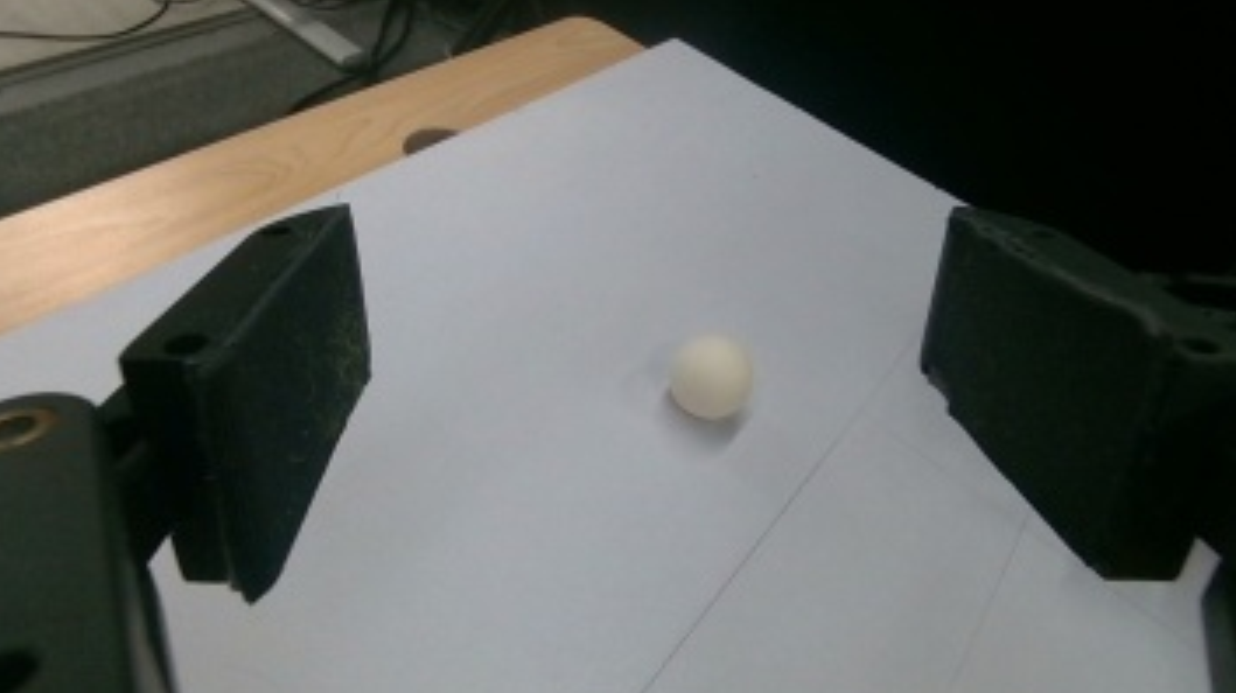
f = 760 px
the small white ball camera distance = 14 inches.
